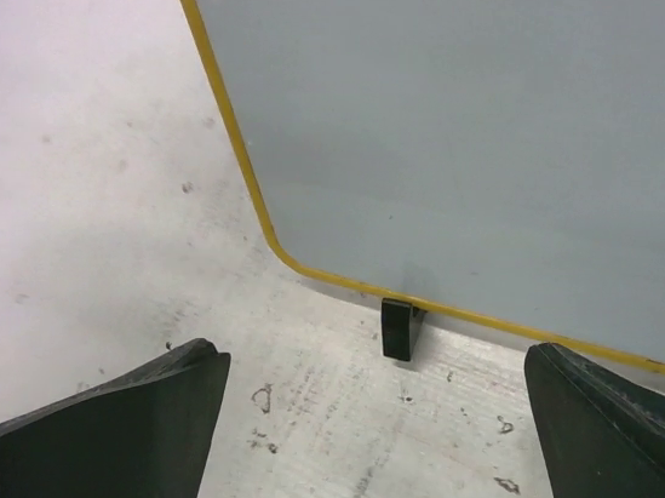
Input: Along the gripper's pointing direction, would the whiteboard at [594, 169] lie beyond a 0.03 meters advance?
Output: Yes.
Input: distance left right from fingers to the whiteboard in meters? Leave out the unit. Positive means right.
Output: 0.063
